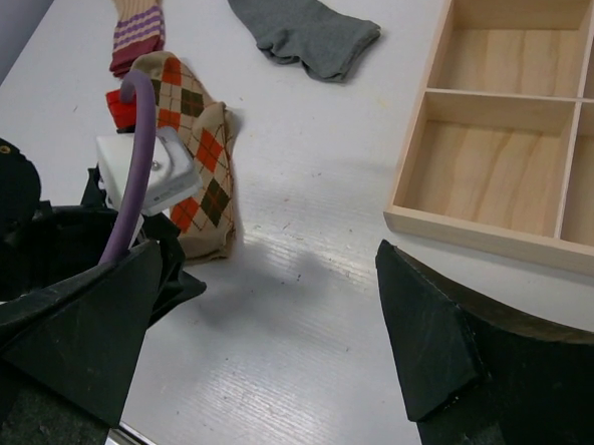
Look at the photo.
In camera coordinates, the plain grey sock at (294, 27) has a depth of 464 millimeters.
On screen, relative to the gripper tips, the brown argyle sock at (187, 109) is higher.
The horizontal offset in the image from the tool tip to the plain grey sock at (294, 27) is 18 millimeters to the right.
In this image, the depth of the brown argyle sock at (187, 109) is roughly 474 millimeters.
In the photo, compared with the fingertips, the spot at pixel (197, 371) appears lower.
